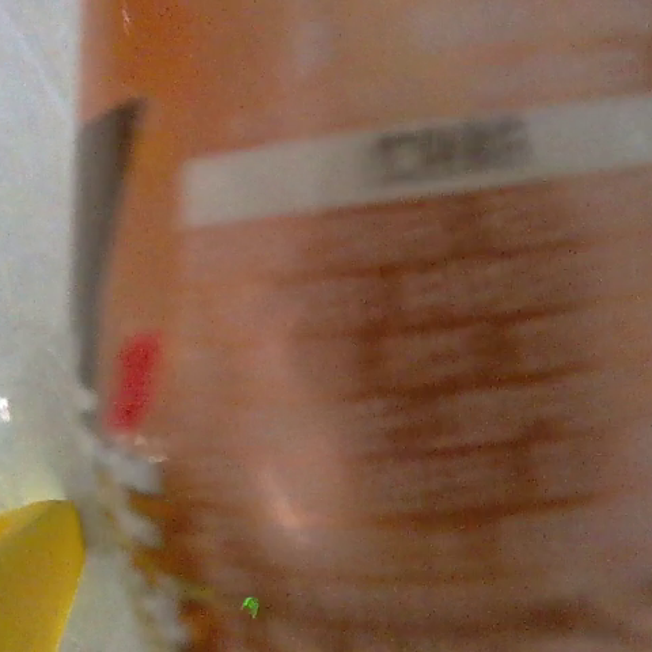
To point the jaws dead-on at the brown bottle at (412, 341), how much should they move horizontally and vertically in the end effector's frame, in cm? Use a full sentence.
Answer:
To aim the arm at the brown bottle at (412, 341), jog it 1.1cm right and 3.8cm up.
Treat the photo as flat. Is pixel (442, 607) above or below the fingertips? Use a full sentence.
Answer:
Pixel (442, 607) appears below the fingertips in the photo.
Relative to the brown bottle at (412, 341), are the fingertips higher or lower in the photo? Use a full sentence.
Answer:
The fingertips are lower in the photo.
